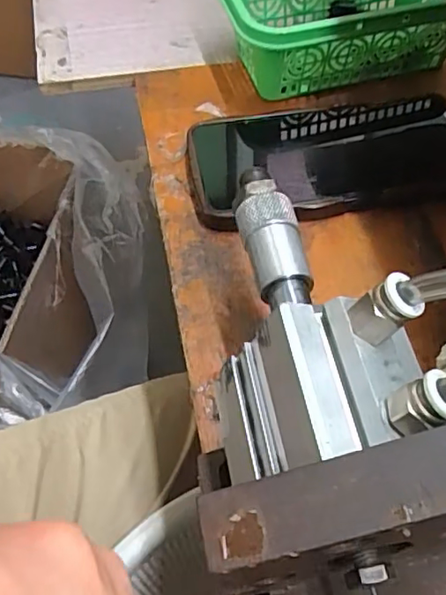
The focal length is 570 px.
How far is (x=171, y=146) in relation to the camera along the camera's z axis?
0.354 m

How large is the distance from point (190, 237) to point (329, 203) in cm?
7.8

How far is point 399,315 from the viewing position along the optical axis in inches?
6.51

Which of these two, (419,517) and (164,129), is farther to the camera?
(164,129)

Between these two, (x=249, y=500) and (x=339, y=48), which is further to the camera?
(x=339, y=48)

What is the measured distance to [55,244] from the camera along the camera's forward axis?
2.156 ft

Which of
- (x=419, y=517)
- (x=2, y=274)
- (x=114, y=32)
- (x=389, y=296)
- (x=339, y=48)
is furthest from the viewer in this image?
(x=2, y=274)

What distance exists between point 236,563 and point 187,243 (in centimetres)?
19.9

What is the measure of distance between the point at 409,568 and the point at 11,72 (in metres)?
1.626

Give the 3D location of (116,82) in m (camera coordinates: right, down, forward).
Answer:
(-0.074, -0.150, 0.405)

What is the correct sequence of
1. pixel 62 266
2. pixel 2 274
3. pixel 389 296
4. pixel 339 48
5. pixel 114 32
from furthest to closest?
1. pixel 2 274
2. pixel 62 266
3. pixel 114 32
4. pixel 339 48
5. pixel 389 296

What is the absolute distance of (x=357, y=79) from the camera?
38.0 centimetres

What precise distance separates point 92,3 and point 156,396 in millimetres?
310

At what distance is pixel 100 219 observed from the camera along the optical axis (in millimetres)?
628

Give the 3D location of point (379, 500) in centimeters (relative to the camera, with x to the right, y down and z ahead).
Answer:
(3.7, 4.8, 13.6)

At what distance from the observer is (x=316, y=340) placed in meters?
0.168

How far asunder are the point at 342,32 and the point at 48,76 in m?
0.204

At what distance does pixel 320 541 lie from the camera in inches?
5.34

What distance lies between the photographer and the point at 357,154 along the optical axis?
494 mm

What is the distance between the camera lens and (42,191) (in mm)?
806

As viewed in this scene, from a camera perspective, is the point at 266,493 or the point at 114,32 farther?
the point at 114,32

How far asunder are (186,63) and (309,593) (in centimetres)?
34.8

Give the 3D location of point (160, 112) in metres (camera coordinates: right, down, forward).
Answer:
(-0.040, -0.120, 0.375)
